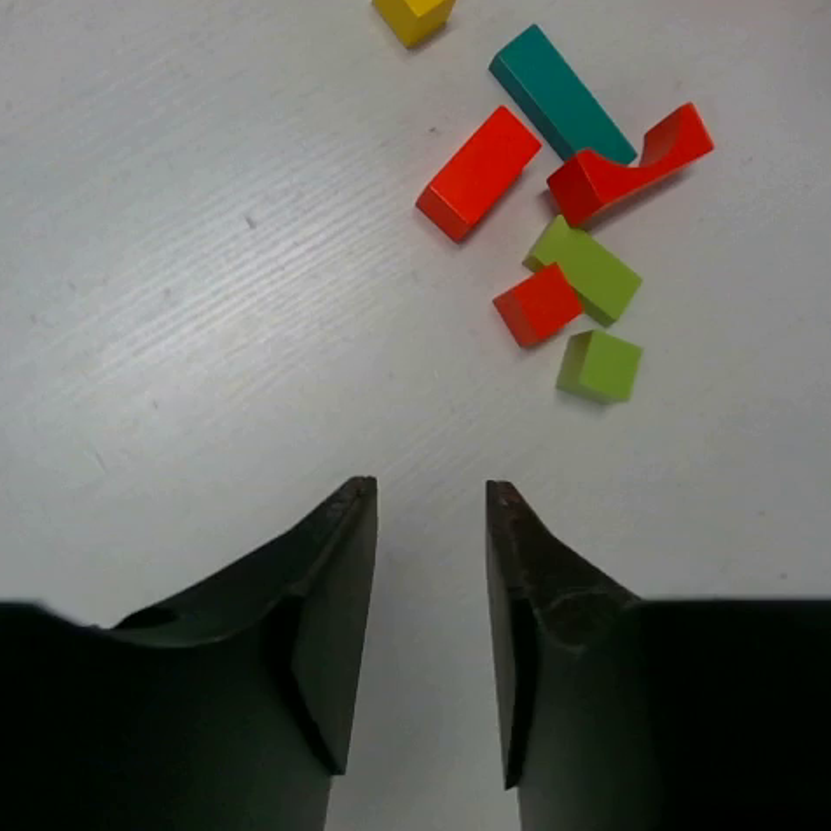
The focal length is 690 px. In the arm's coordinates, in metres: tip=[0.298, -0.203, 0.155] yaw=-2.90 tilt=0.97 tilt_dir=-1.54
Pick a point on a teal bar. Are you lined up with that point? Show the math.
Teal bar: at (529, 67)
Where the gripper would land if lowered vertically: (342, 477)
Error right in the image ≈ 0.077 m
Error up in the image ≈ 0.181 m
Image right, in the arm's axes = (cos(yaw), sin(yaw)) = (cos(-2.90), sin(-2.90)) = (-0.971, -0.239)
Image up, in the arm's axes = (-sin(yaw), cos(yaw)) = (0.239, -0.971)
Move = error right × image right + error up × image up = 0.077 × (-0.971, -0.239) + 0.181 × (0.239, -0.971) = (-0.032, -0.194) m
Target = tip + move = (0.298, -0.203) + (-0.032, -0.194) = (0.266, -0.397) m
Length of the move = √((-0.032)² + (-0.194)²) = 0.197 m
Lined up (within 0.02 m)? 0.197 ≥ 0.02, so no
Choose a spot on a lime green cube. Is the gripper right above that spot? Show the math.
Lime green cube: at (599, 360)
Where the gripper would land if lowered vertically: (342, 477)
Error right in the image ≈ 0.106 m
Error up in the image ≈ 0.050 m
Image right, in the arm's axes = (cos(yaw), sin(yaw)) = (cos(-2.90), sin(-2.90)) = (-0.971, -0.239)
Image up, in the arm's axes = (-sin(yaw), cos(yaw)) = (0.239, -0.971)
Move = error right × image right + error up × image up = 0.106 × (-0.971, -0.239) + 0.050 × (0.239, -0.971) = (-0.091, -0.074) m
Target = tip + move = (0.298, -0.203) + (-0.091, -0.074) = (0.207, -0.277) m
Length of the move = √((-0.091)² + (-0.074)²) = 0.117 m
Lined up (within 0.02 m)? 0.117 ≥ 0.02, so no
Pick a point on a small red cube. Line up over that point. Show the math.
Small red cube: at (538, 308)
Where the gripper would land if lowered vertically: (342, 477)
Error right in the image ≈ 0.077 m
Error up in the image ≈ 0.071 m
Image right, in the arm's axes = (cos(yaw), sin(yaw)) = (cos(-2.90), sin(-2.90)) = (-0.971, -0.239)
Image up, in the arm's axes = (-sin(yaw), cos(yaw)) = (0.239, -0.971)
Move = error right × image right + error up × image up = 0.077 × (-0.971, -0.239) + 0.071 × (0.239, -0.971) = (-0.058, -0.087) m
Target = tip + move = (0.298, -0.203) + (-0.058, -0.087) = (0.240, -0.290) m
Length of the move = √((-0.058)² + (-0.087)²) = 0.105 m
Lined up before moving (within 0.02 m)? 0.105 ≥ 0.02, so no
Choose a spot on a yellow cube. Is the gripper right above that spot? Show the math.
Yellow cube: at (414, 27)
Where the gripper would land if lowered vertically: (342, 477)
Error right in the image ≈ 0.024 m
Error up in the image ≈ 0.187 m
Image right, in the arm's axes = (cos(yaw), sin(yaw)) = (cos(-2.90), sin(-2.90)) = (-0.971, -0.239)
Image up, in the arm's axes = (-sin(yaw), cos(yaw)) = (0.239, -0.971)
Move = error right × image right + error up × image up = 0.024 × (-0.971, -0.239) + 0.187 × (0.239, -0.971) = (0.021, -0.187) m
Target = tip + move = (0.298, -0.203) + (0.021, -0.187) = (0.319, -0.390) m
Length of the move = √(0.021² + (-0.187)²) = 0.188 m
Lined up (within 0.02 m)? 0.188 ≥ 0.02, so no
